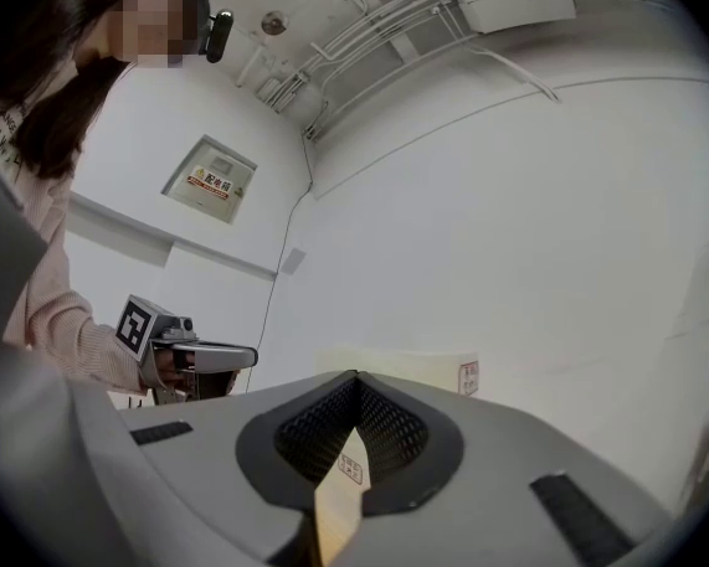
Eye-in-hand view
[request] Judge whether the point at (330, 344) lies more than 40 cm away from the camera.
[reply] yes
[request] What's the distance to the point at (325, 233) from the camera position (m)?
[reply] about 1.137 m
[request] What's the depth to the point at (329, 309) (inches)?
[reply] about 36.4 in
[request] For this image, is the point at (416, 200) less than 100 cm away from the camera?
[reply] yes
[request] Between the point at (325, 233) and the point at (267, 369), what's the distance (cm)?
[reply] about 93.2 cm
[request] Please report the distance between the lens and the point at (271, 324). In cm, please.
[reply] about 112.1 cm
